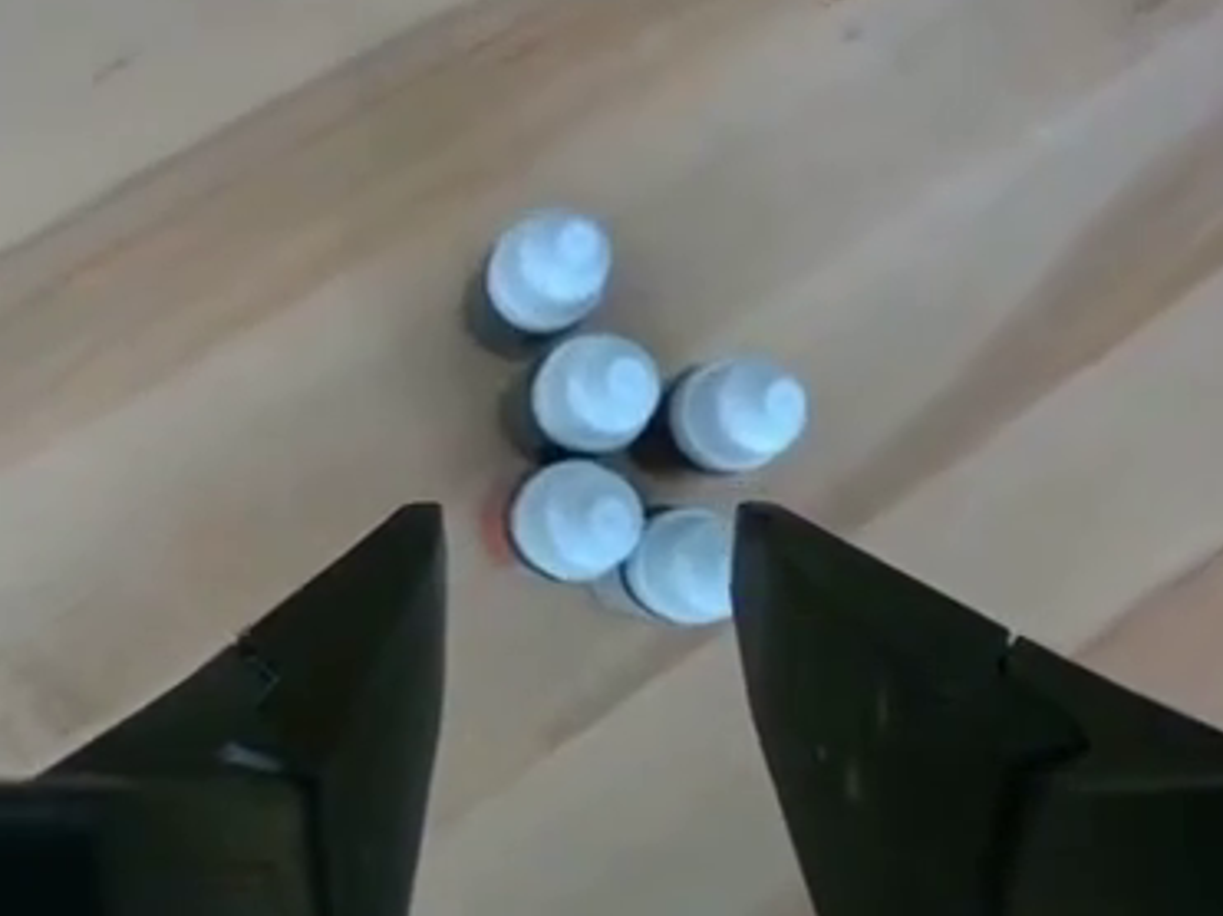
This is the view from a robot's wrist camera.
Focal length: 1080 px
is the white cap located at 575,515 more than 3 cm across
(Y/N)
N

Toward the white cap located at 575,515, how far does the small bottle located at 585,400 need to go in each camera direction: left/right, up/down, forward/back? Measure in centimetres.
0.2 to the left / 1.6 down / 0.3 back

